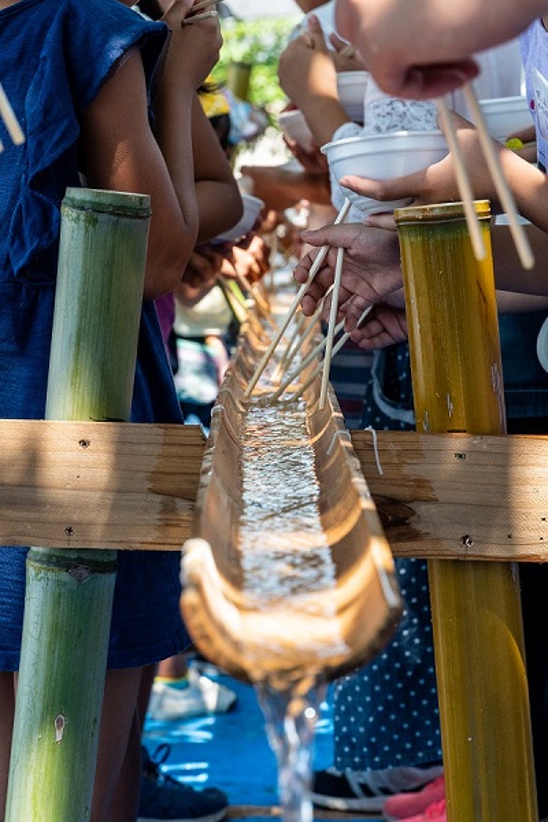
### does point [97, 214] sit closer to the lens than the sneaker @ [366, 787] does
yes

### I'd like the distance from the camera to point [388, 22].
Roughly 1.297 meters.

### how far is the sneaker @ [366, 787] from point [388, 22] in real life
The distance is about 1.487 meters.

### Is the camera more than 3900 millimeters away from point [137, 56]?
no

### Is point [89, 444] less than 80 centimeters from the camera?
no

